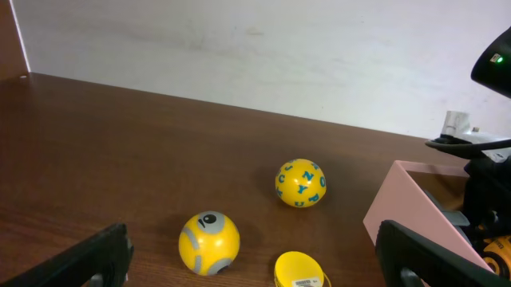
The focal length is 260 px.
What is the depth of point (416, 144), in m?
0.592
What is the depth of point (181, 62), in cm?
57.9
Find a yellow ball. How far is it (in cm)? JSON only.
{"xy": [210, 235], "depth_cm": 22.7}
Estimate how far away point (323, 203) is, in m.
0.370
